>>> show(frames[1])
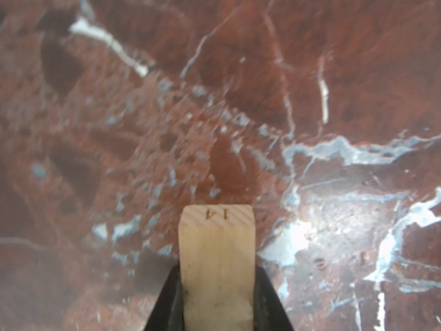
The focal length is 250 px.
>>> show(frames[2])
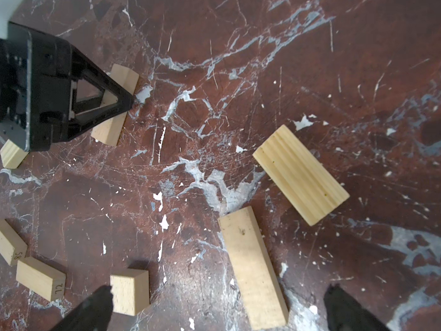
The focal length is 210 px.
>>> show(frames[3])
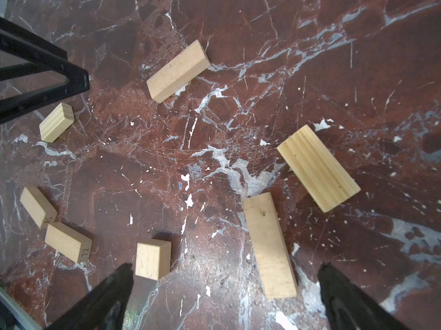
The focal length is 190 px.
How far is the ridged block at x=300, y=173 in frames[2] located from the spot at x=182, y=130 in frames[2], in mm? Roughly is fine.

110

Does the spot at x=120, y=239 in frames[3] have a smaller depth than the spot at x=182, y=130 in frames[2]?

No

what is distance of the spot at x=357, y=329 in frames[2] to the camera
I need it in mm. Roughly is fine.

72

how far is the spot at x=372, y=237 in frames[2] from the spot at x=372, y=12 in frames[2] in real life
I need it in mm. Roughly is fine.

138

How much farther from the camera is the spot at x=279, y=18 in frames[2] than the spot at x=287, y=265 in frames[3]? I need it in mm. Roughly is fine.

30

